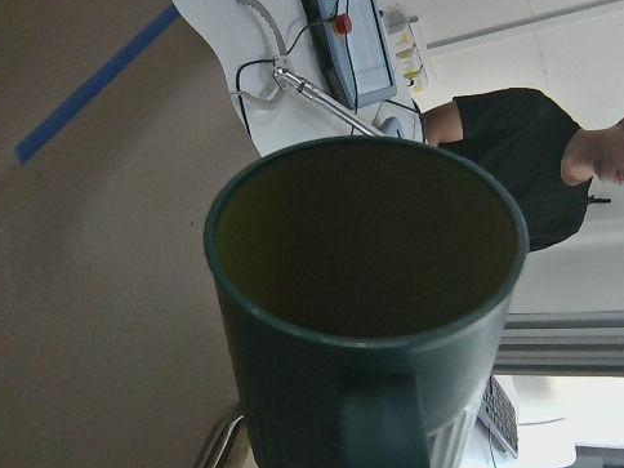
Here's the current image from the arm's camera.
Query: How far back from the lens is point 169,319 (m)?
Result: 0.426
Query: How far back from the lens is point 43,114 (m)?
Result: 0.351
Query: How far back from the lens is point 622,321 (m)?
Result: 0.533
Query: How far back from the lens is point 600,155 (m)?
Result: 1.493
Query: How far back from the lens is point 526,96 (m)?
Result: 1.529
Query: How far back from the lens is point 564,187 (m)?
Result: 1.572
